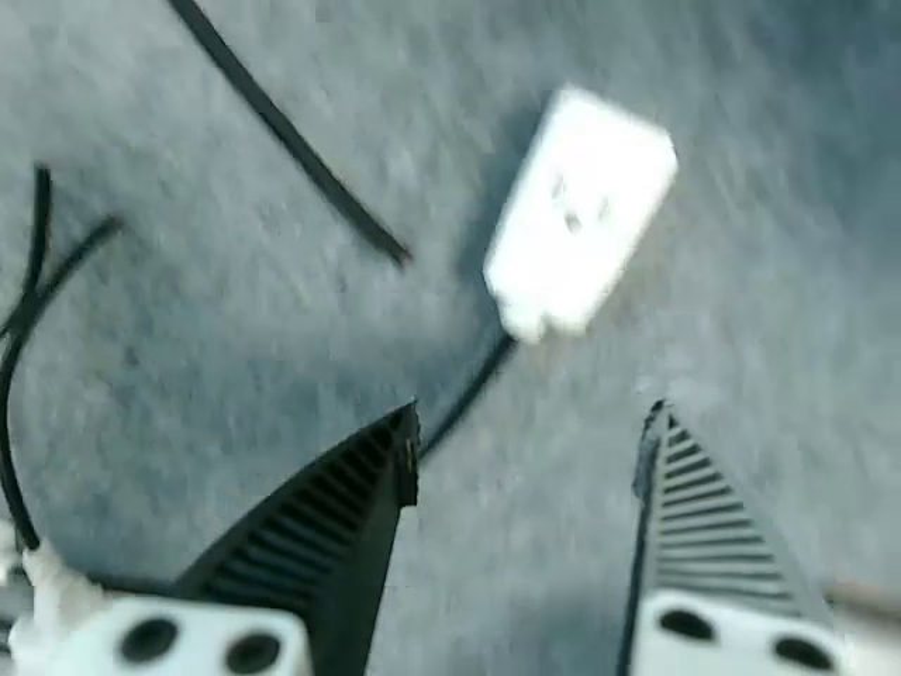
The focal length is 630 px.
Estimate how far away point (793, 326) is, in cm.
17.5
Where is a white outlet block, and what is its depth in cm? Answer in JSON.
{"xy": [599, 169], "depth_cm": 17.1}
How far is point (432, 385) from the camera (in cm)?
21.9
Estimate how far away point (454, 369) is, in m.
0.214
